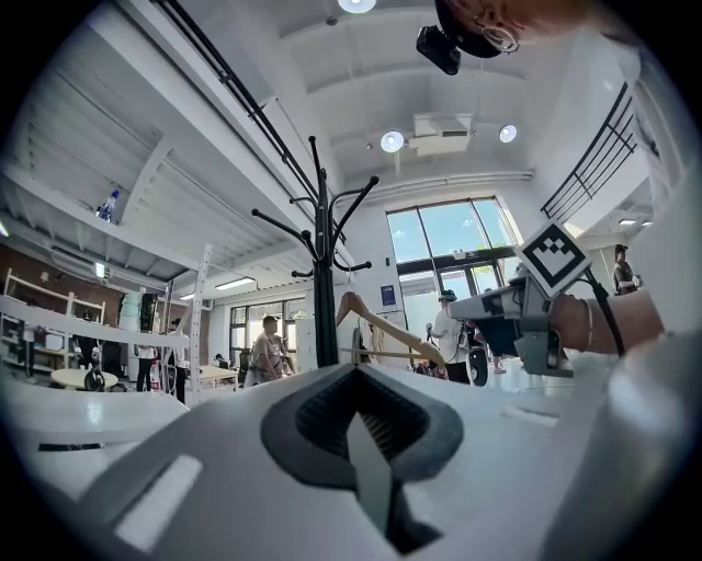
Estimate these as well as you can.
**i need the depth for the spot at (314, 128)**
Depth: 276.5 cm.

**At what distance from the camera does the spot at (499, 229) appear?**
The depth is 350.2 cm.

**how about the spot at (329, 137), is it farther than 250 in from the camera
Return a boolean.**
False

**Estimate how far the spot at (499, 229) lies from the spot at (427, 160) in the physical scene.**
276.8 cm or so.

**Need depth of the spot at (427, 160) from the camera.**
It's 382.9 cm away.

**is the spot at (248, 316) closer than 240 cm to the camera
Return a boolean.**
False

